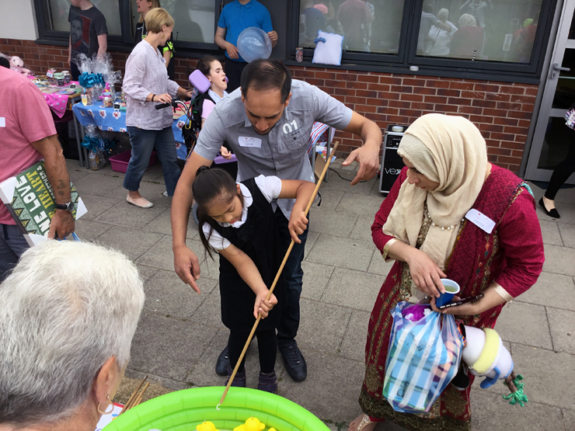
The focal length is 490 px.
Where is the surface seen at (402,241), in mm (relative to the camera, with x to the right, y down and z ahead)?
(496, 114, 2104)

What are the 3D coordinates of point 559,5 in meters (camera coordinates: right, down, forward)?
(3.03, -2.35, 5.42)

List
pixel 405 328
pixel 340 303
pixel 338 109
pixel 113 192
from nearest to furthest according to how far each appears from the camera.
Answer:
1. pixel 405 328
2. pixel 338 109
3. pixel 340 303
4. pixel 113 192

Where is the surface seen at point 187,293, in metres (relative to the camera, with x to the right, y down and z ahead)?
(-0.76, 0.59, 3.72)

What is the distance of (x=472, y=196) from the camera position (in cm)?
186

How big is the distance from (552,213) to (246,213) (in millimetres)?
4095

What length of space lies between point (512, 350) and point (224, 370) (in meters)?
1.87

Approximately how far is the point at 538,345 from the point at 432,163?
6.96 ft

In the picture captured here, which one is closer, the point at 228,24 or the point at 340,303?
the point at 340,303

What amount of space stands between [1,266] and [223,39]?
4387 mm

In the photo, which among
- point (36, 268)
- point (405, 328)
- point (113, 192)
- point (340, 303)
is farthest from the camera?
point (113, 192)

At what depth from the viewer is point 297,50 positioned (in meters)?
6.32

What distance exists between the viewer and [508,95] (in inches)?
227

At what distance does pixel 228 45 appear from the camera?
19.9ft

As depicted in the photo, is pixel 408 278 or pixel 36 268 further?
pixel 408 278

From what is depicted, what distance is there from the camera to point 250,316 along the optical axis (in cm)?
251

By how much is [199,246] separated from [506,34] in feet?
14.4

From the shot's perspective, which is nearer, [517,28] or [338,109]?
[338,109]

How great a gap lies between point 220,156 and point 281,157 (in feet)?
6.19

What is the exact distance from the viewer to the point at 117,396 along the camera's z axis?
9.01 feet

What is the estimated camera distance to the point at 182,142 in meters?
5.37

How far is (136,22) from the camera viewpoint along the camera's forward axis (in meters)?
6.94

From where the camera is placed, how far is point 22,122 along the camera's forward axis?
7.83 ft
